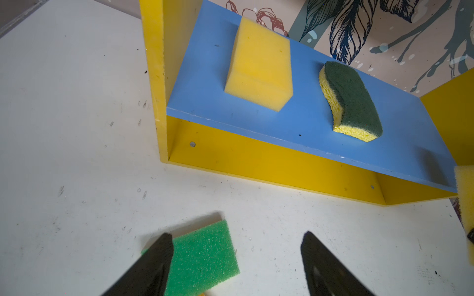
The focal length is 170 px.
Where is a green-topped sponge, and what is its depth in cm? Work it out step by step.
Pixel: (346, 94)
Opposite edges: (334, 61), (361, 139)
Size in pixels = sqrt((361 - 334)**2 + (139 - 61)**2) = 83 px
Physical size ~ 11.7 cm
Distance = focal length * physical size / size in pixels = 170 * 11.7 / 83 = 24.0 cm
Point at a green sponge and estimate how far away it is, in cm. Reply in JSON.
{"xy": [205, 260], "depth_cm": 22.5}
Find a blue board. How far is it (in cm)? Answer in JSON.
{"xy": [408, 154], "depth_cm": 26.0}
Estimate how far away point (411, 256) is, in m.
0.365
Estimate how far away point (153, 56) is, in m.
0.115
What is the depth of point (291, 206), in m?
0.319
